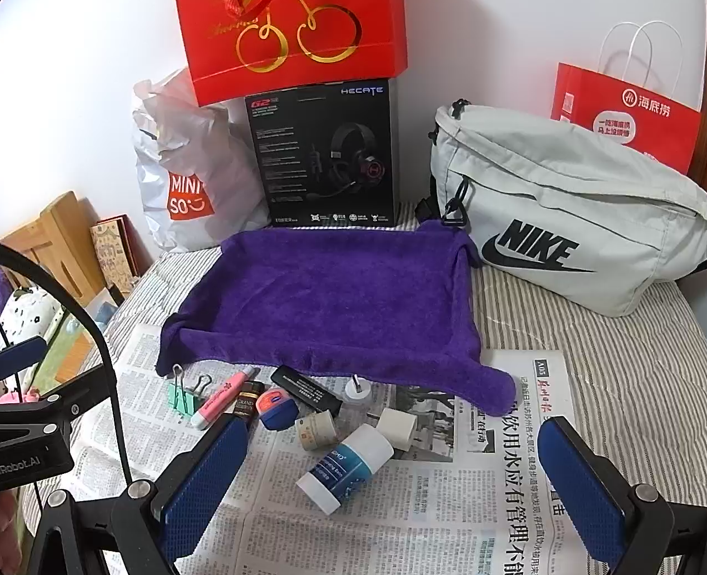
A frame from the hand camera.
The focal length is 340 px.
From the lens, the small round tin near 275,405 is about 28.6 centimeters away.
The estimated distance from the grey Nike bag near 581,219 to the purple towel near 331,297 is 30.7 centimeters.
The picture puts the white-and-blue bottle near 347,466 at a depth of 22.4 centimeters.
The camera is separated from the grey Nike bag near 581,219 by 30.8 centimeters.
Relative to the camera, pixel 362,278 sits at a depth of 43.3 centimeters.
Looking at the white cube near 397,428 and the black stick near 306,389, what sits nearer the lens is the white cube.
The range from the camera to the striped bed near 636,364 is 27.7 centimeters.
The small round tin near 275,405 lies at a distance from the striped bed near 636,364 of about 38.7 centimeters.
